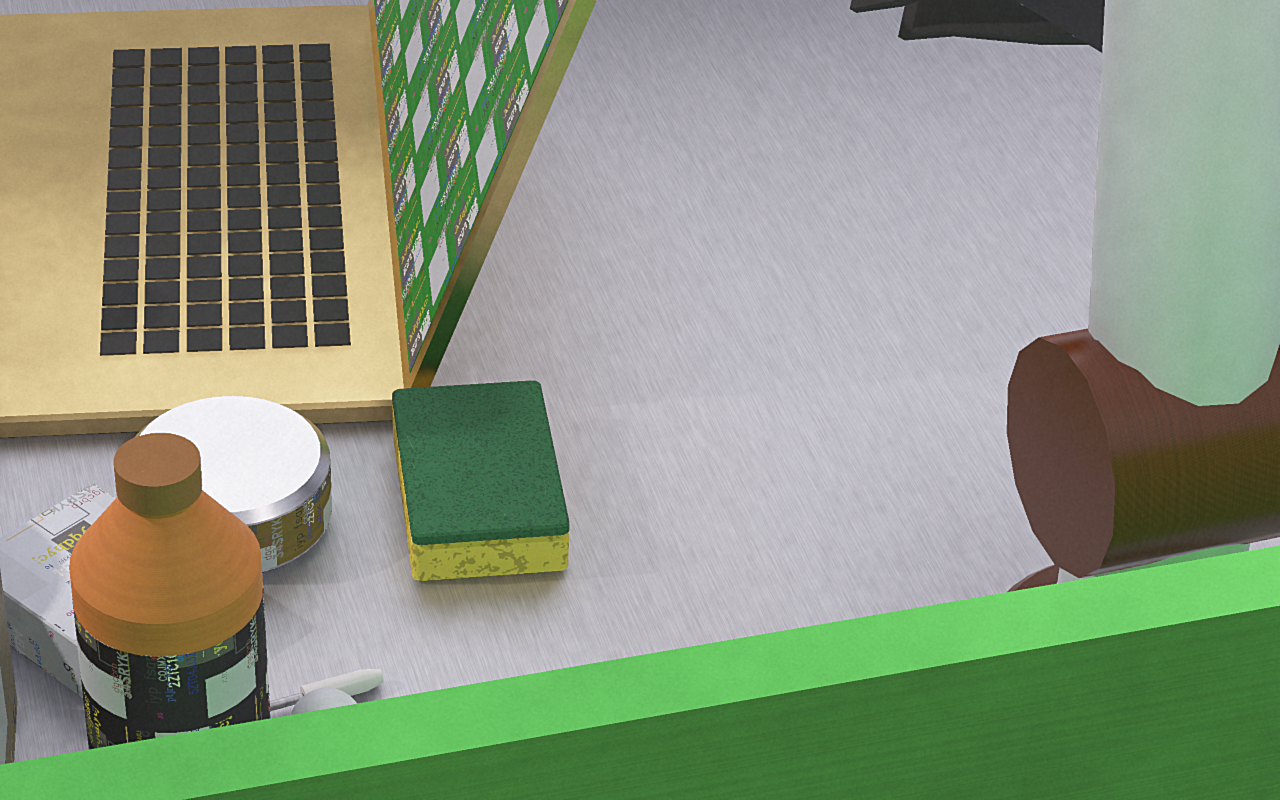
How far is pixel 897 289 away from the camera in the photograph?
136.3 centimetres

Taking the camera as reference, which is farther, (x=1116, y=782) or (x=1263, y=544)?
(x=1263, y=544)

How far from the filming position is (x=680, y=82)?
1.504 m

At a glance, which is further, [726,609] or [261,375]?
[261,375]

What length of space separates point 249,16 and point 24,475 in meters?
0.376

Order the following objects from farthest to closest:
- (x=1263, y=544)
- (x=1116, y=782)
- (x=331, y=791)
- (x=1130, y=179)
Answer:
(x=1263, y=544)
(x=1130, y=179)
(x=1116, y=782)
(x=331, y=791)

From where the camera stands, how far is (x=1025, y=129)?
148.0 cm

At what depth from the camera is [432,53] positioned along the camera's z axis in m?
1.361

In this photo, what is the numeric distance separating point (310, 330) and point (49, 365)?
0.117 meters

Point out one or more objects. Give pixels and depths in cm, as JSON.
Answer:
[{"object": "laptop", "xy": [255, 199], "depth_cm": 137.9}, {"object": "sponge", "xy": [479, 481], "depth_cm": 119.6}]

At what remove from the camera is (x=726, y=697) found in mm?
648

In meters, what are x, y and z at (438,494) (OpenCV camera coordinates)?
(-0.083, 0.039, 1.188)

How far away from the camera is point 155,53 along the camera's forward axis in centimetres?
148.2

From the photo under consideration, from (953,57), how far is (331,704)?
609 millimetres

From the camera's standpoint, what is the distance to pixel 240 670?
1033 millimetres

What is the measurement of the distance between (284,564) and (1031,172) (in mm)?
467

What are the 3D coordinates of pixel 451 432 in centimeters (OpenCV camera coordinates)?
(-8.0, 1.4, 122.1)

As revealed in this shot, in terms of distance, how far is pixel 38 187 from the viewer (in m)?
1.382
